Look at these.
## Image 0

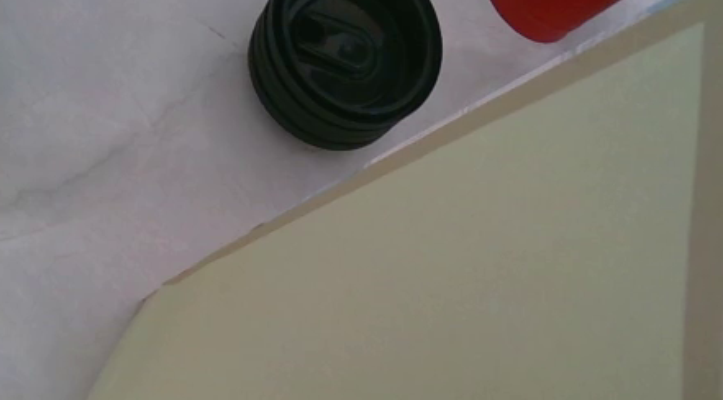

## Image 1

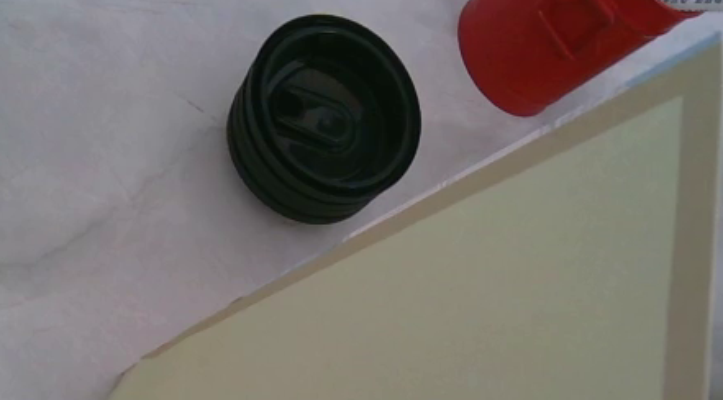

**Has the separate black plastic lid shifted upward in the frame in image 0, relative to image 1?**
yes

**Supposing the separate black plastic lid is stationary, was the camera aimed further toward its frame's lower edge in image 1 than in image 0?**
no

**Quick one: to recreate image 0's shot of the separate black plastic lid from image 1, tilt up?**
no

